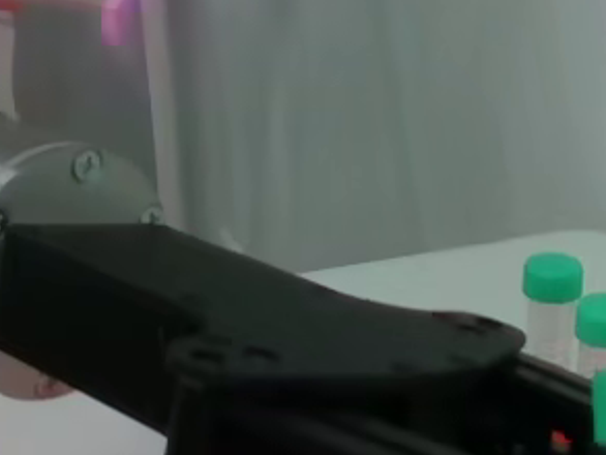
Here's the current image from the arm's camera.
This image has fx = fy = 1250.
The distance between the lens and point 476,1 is 89.0 cm.
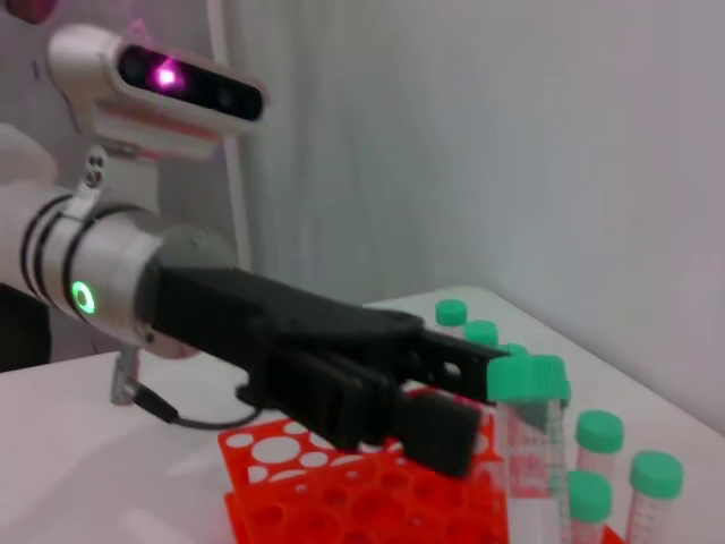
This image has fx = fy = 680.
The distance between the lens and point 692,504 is 45.9 cm.
